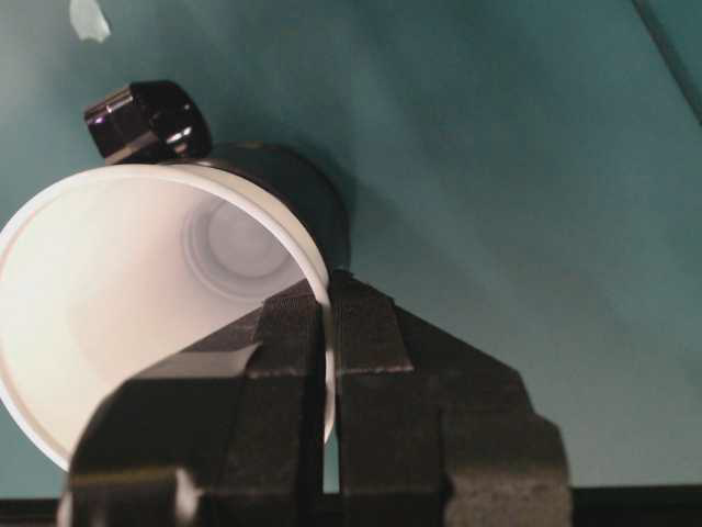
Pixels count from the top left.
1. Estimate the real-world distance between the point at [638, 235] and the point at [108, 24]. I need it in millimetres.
205 millimetres
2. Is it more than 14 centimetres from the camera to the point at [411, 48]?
yes
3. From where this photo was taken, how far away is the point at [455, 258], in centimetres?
26.4 centimetres
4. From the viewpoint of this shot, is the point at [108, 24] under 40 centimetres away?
yes
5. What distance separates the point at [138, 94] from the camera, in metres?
0.206 metres
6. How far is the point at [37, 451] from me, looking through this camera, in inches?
12.5 inches
